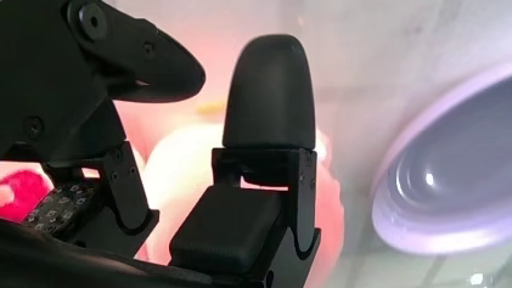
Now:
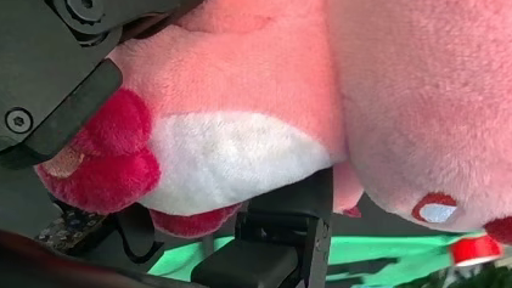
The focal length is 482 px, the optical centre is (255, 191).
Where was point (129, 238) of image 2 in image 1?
on the gripper
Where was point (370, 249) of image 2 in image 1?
out of view
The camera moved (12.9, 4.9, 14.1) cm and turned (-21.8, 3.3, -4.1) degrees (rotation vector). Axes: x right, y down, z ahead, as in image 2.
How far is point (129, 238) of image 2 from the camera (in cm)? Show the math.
Match in image 1: it moves with the camera, so can't triangulate
Depth ≈ 11.8 cm
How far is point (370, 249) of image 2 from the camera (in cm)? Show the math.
Match in image 1: out of view, so can't triangulate
Depth ≈ 88.4 cm
